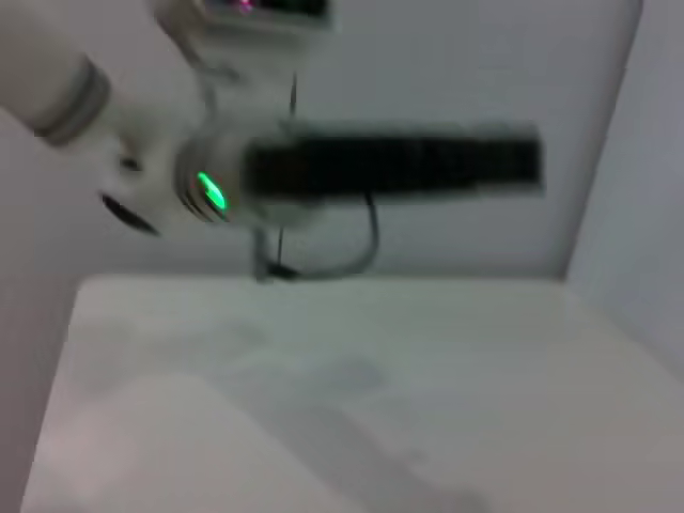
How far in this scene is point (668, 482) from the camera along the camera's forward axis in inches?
18.02

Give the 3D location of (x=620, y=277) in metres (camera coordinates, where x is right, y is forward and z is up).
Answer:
(0.283, 0.681, -0.020)

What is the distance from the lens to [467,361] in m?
0.556

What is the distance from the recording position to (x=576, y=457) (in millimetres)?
466

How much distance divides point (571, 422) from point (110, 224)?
440mm

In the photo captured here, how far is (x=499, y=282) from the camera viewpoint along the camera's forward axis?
71.3 cm

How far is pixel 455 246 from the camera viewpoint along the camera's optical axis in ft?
2.409

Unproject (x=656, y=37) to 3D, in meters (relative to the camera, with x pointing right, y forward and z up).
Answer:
(0.302, 0.642, 0.216)

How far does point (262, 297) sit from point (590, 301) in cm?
37.1

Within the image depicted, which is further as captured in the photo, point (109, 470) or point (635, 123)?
point (635, 123)

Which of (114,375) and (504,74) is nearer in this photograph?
(114,375)

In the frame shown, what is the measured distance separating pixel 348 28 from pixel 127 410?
15.56 inches

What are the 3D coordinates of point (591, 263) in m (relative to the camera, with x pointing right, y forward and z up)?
(0.268, 0.719, -0.006)

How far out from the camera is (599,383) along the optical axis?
56.2cm

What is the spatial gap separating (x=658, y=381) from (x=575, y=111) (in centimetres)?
29.2

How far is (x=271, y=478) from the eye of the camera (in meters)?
0.398

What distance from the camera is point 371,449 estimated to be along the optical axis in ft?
1.432

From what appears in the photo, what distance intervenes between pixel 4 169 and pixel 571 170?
0.570 metres

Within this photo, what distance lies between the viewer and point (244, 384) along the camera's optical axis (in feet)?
1.564

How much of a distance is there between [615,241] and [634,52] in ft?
0.635

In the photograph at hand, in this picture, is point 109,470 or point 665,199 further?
point 665,199
